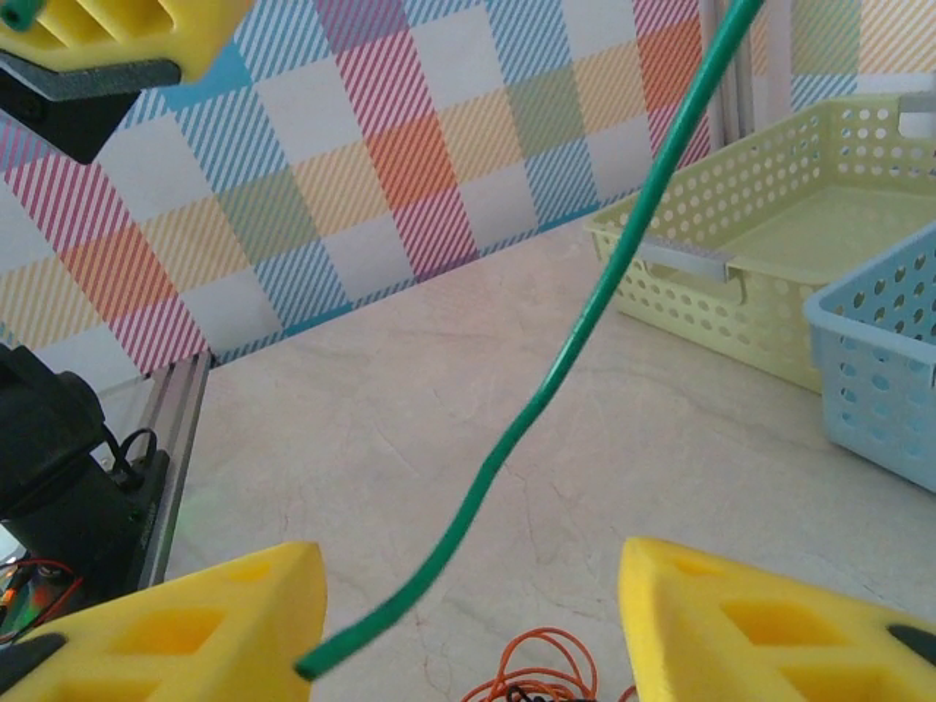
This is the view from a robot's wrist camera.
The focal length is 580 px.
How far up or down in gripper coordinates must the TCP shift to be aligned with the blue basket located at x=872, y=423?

Down: 7 centimetres.

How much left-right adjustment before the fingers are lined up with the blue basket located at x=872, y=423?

Right: 19 centimetres.

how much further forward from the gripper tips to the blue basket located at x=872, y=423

15 centimetres.

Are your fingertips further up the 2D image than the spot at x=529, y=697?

Yes.

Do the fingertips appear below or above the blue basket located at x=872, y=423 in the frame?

Below.

